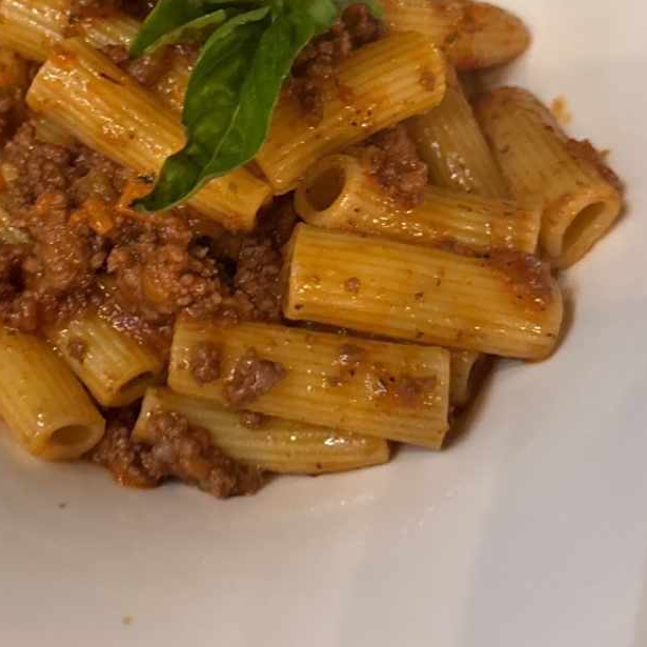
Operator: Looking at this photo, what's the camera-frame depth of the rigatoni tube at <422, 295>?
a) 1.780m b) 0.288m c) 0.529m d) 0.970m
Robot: b) 0.288m
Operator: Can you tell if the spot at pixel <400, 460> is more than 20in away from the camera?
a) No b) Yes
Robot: a) No
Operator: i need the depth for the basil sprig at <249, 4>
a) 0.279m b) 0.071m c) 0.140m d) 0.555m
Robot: a) 0.279m
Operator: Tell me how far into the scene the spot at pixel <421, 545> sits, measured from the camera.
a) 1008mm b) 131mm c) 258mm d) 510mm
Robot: c) 258mm
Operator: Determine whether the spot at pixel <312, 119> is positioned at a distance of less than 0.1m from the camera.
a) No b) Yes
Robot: a) No
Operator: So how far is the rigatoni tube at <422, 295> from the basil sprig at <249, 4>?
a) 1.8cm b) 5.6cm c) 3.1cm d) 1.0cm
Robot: b) 5.6cm
